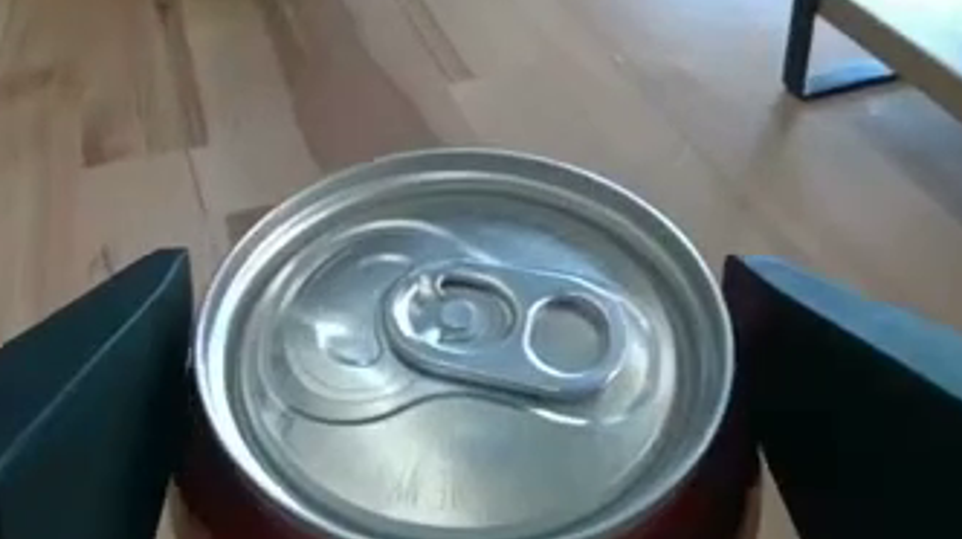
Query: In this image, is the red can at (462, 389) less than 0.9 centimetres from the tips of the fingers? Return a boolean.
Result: False
